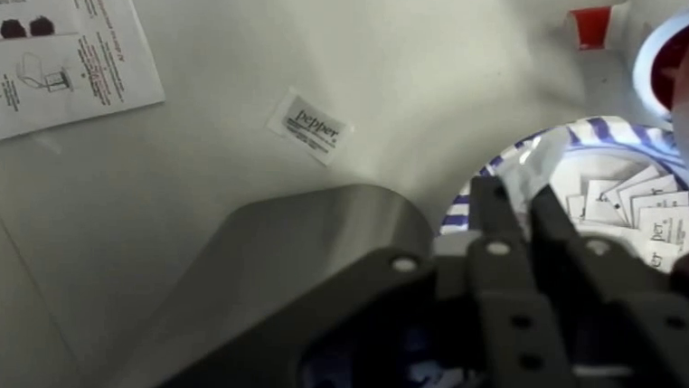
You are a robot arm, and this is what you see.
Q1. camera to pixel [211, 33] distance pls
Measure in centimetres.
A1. 31.9 centimetres

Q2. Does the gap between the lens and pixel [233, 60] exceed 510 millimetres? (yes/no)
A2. No

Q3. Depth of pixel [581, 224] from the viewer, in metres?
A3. 0.315 metres

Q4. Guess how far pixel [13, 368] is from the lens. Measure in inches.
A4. 17.4 inches

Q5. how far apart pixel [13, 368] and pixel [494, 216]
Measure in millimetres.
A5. 398 millimetres

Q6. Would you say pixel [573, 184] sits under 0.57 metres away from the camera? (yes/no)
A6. Yes

